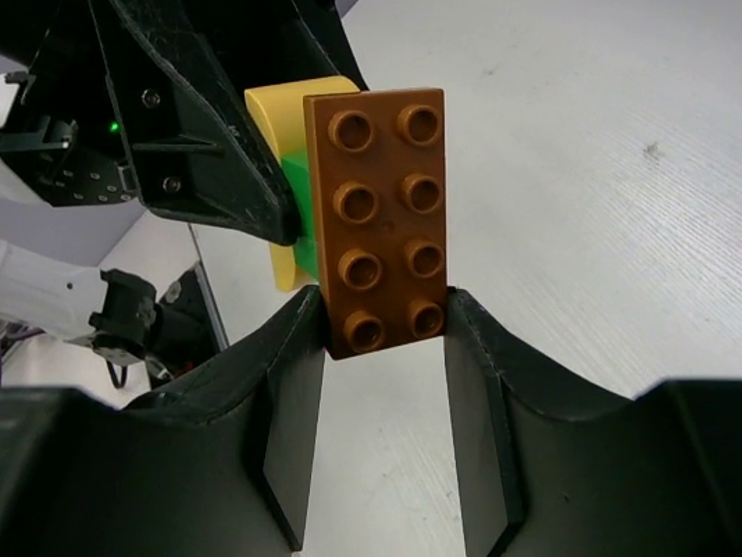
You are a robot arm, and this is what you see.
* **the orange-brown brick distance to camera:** 5 in
